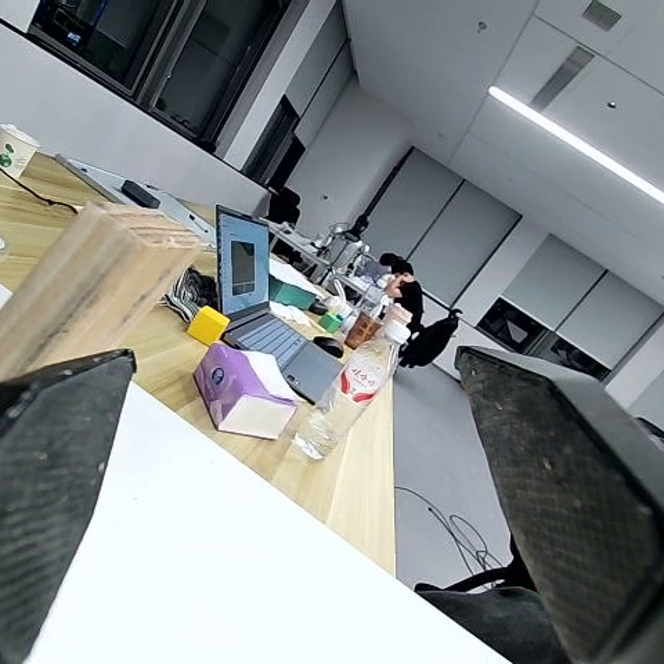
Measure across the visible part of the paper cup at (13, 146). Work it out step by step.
Actual span ≈ 8.9 cm
Endpoints: (0, 166), (23, 132)
Span in the image = √((23 - 0)² + (166 - 132)²) = 41 px
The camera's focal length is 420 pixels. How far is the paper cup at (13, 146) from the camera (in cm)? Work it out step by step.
Depth = focal length × actual span / span in the image = 420 × 8.9 / 41 = 91.2 cm
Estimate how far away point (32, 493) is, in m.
0.062
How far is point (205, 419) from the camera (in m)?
0.539
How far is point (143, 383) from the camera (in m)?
0.536
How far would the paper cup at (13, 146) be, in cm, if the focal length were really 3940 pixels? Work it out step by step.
Depth = focal length × actual span / span in the image = 3940 × 8.9 / 41 = 855.3 cm
